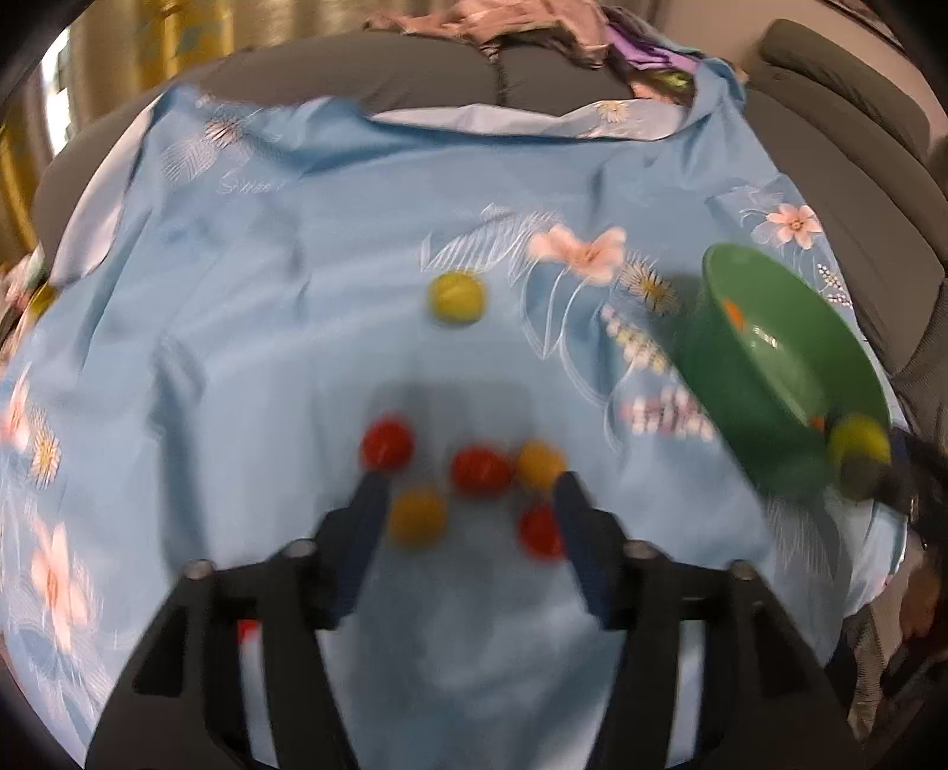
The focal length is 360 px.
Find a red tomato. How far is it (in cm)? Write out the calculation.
Location: (386, 445)
Edge pixels: (361, 444), (413, 444)
Size in pixels = 413 - 361 = 52 px
Physical size ≈ 2.5 cm
Distance from the camera = focal length * physical size / size in pixels = 360 * 2.5 / 52 = 17.3 cm
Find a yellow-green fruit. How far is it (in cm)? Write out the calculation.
Location: (455, 295)
Edge pixels: (428, 297), (486, 297)
Size in pixels = 486 - 428 = 58 px
Physical size ≈ 3.6 cm
Distance from the camera = focal length * physical size / size in pixels = 360 * 3.6 / 58 = 22.3 cm
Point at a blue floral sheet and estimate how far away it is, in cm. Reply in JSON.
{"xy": [195, 394], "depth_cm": 18.0}
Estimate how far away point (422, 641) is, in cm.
13.0
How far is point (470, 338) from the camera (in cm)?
22.9
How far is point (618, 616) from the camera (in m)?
0.062
